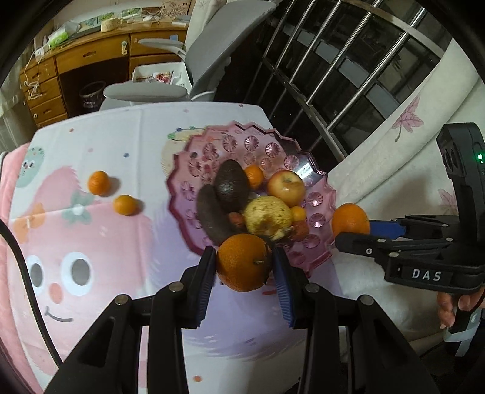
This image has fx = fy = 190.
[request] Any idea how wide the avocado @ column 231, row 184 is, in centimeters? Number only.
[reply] 5.2
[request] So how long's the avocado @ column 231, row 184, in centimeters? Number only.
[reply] 7.8
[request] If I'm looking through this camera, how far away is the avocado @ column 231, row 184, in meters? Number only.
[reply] 0.267
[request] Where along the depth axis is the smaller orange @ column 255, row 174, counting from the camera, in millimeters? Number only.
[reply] 302
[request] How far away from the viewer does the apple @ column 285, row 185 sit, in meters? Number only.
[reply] 0.288
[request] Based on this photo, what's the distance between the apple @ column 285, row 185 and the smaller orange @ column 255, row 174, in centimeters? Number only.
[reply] 5.3
